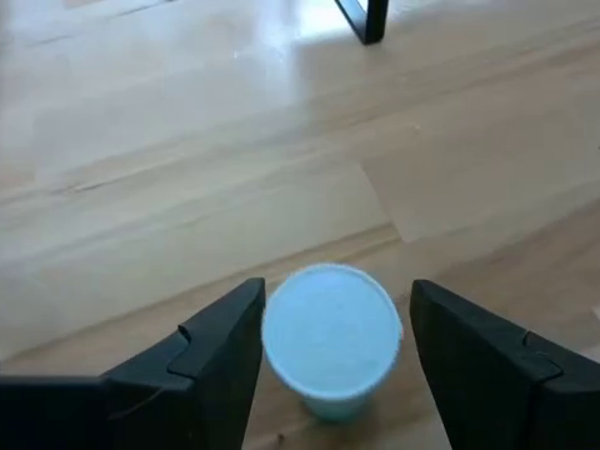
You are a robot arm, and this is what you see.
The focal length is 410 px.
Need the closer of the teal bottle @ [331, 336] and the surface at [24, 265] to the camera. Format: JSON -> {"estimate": "teal bottle @ [331, 336]"}
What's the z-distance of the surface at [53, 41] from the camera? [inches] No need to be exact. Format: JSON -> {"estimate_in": 9}
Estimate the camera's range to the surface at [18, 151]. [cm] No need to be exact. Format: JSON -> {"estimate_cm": 19}
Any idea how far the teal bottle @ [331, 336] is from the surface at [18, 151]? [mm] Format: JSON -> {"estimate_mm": 186}
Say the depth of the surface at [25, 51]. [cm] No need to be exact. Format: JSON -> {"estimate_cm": 23}
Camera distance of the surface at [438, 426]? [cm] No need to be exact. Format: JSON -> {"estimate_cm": 12}
